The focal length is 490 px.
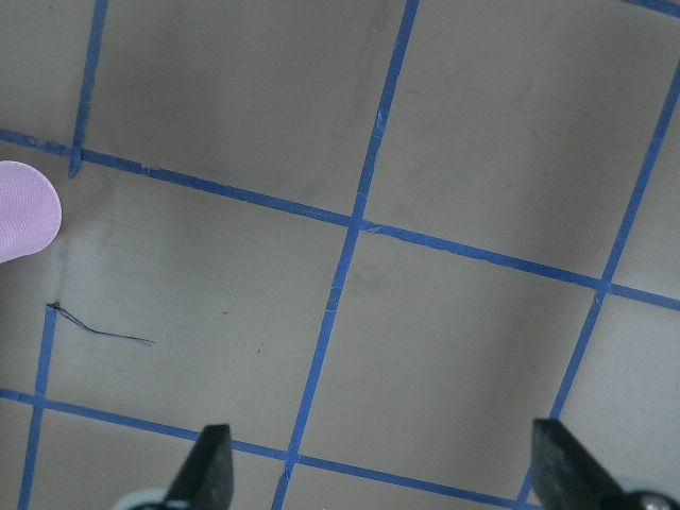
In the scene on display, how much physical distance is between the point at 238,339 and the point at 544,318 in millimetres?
286

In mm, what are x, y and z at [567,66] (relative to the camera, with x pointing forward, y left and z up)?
(416, -190, 159)

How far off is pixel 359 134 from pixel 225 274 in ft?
0.565

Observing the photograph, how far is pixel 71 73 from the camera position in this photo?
0.408 m

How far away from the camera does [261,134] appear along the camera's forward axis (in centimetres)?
42.2

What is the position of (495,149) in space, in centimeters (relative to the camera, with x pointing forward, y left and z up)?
(42.9, -13.3, 9.2)

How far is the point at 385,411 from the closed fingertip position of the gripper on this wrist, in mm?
333

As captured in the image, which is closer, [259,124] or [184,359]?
[259,124]

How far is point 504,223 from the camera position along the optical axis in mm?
443

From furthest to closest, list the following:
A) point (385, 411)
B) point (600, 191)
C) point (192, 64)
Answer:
point (385, 411)
point (600, 191)
point (192, 64)

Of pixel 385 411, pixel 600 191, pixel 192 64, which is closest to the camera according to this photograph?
pixel 192 64

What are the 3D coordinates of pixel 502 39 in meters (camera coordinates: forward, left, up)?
(0.410, -0.133, 0.179)

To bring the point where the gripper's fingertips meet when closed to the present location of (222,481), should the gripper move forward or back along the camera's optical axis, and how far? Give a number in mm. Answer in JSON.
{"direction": "back", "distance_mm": 26}

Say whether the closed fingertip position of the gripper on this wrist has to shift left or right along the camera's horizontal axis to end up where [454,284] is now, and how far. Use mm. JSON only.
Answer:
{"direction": "right", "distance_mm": 91}

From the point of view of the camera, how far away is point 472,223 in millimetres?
442

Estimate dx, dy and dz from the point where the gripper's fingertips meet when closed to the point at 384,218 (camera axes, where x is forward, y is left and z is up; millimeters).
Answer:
(280, -26, 90)

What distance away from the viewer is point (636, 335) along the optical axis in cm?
46.7

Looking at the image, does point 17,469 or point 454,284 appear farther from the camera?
point 17,469

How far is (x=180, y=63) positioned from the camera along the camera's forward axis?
408 mm

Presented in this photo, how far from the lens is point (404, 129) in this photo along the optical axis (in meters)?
0.424

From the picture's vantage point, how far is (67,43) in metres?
0.403

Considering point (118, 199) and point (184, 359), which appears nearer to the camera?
point (118, 199)

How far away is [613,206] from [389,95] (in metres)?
0.224

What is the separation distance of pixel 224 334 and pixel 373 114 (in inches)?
9.42

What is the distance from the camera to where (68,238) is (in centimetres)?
43.7

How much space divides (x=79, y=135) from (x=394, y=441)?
40.1cm

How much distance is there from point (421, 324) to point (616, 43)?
0.293 m
